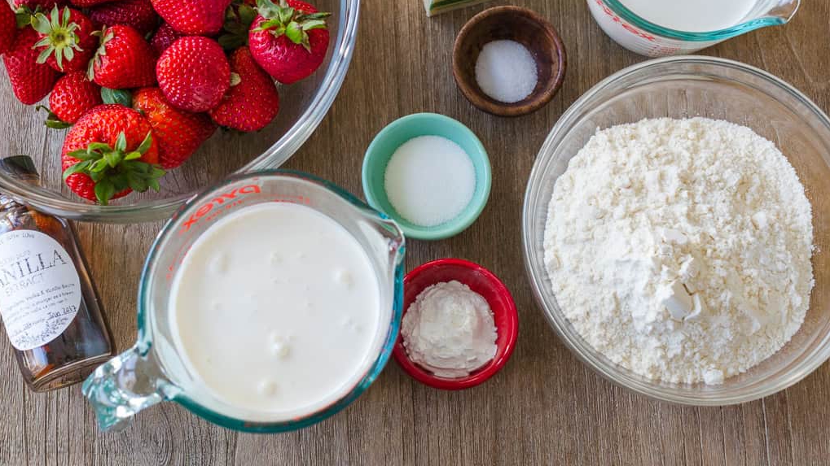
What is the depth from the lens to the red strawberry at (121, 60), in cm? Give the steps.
Opposite edges: (89, 62), (156, 62)
Actual size parallel to the image plane ≈ 3.6 cm
Apparent size = 156 - 89 = 67 px
Focal length ≈ 1450 px
Depth = focal length × actual size / apparent size = 1450 × 3.6 / 67 = 77.9 cm
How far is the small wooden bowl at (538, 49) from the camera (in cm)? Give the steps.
Opposite edges: (452, 61), (567, 61)
Actual size parallel to the image plane ≈ 6.7 cm
Apparent size = 567 - 452 = 115 px
Depth = focal length × actual size / apparent size = 1450 × 6.7 / 115 = 84.5 cm
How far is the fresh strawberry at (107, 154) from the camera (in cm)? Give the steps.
Opposite edges: (61, 172), (165, 172)
Actual size parallel to the image plane ≈ 5.5 cm
Apparent size = 165 - 61 = 104 px
Depth = focal length × actual size / apparent size = 1450 × 5.5 / 104 = 76.7 cm
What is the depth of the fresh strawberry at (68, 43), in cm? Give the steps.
Opposite edges: (65, 6), (65, 73)
Actual size parallel to the image plane ≈ 3.6 cm
Apparent size = 73 - 6 = 67 px
Depth = focal length × actual size / apparent size = 1450 × 3.6 / 67 = 77.9 cm
